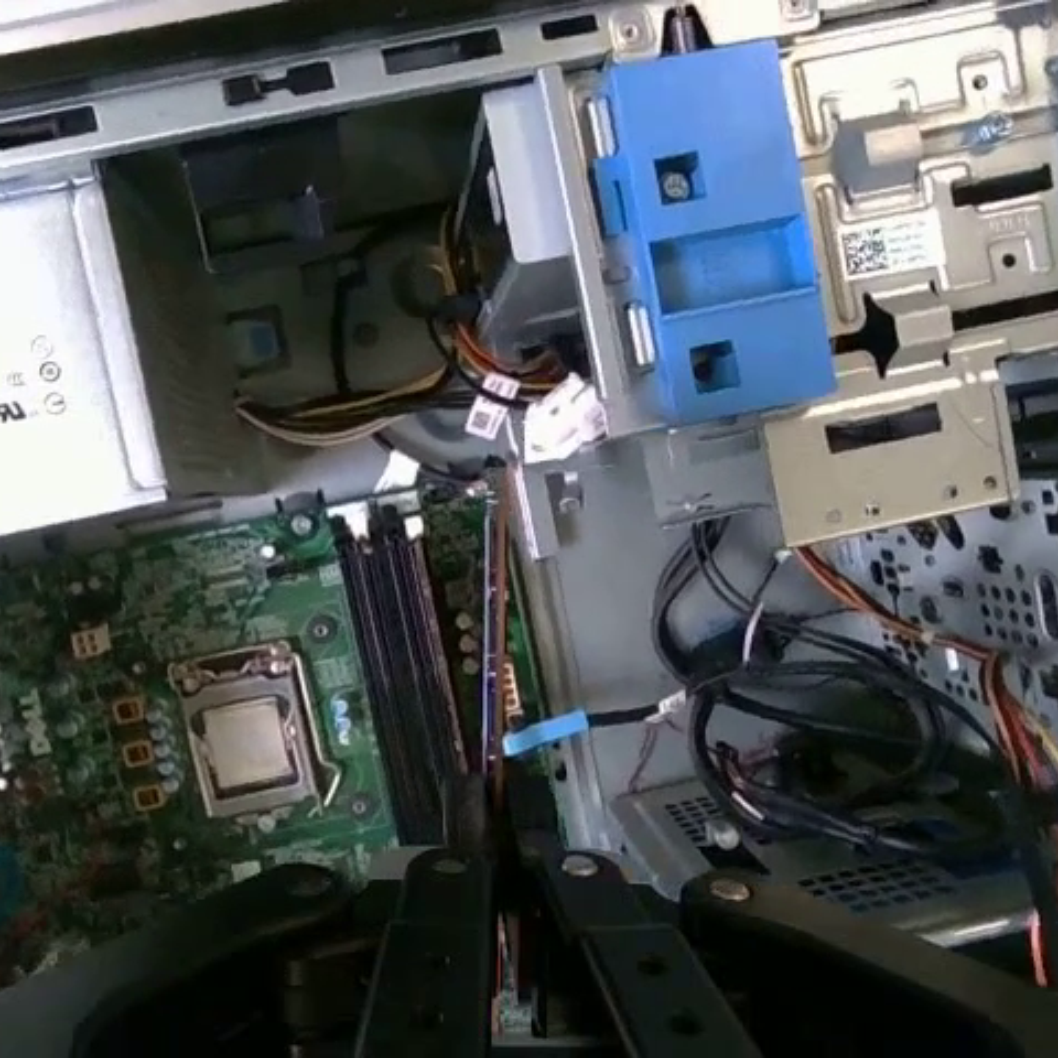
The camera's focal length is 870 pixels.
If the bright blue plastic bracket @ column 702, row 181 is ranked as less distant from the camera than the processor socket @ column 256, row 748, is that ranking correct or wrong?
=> Correct.
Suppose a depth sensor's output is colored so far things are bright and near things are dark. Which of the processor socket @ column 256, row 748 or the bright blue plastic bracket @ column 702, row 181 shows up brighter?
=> The processor socket.
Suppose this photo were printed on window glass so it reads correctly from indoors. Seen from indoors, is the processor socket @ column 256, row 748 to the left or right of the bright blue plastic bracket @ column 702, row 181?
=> Left.
